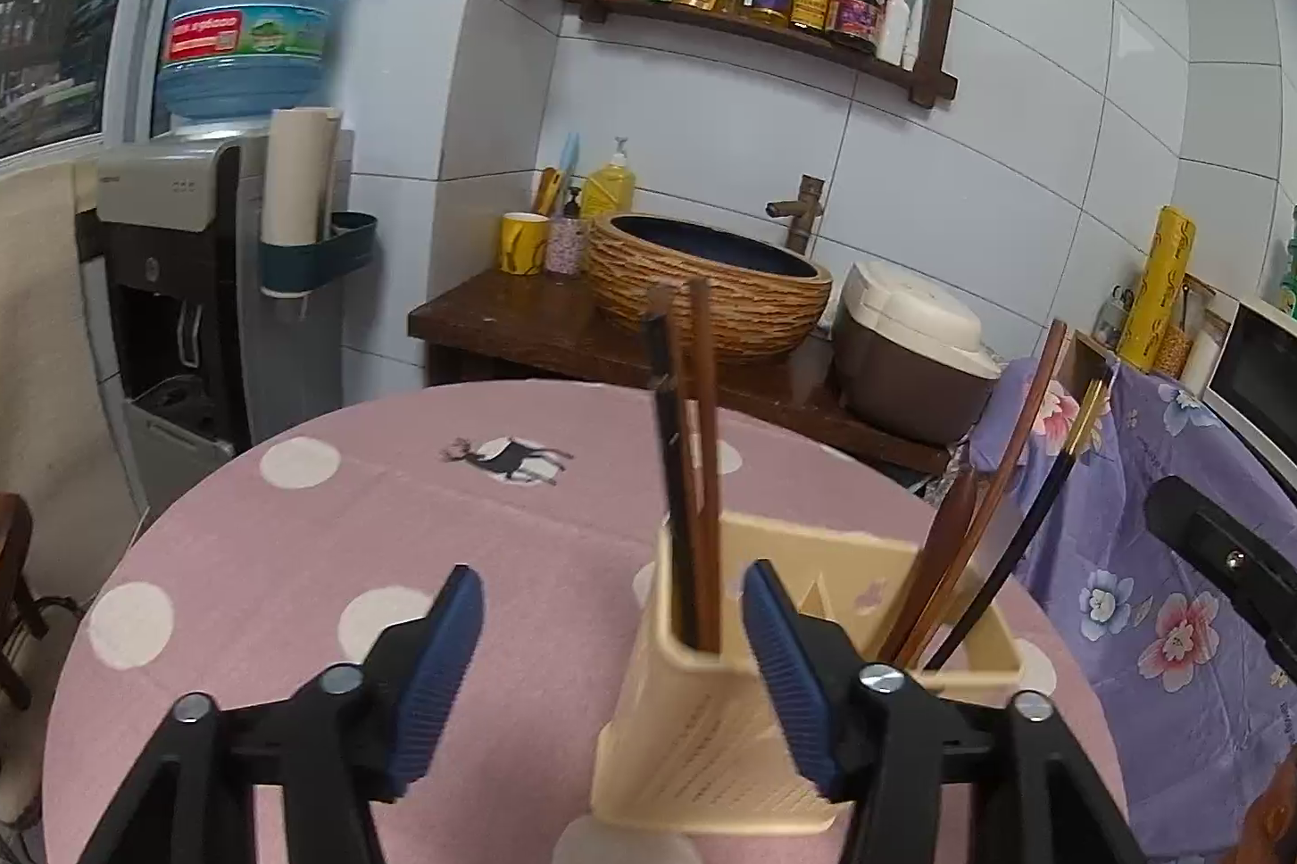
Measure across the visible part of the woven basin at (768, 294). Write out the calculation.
True size ≈ 33.7 cm
Edges: (589, 254), (816, 320)
Apparent size = √((816 − 589)² + (320 − 254)²) = 236 px
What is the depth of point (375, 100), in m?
0.646
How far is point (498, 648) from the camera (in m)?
0.302
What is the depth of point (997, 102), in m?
0.756
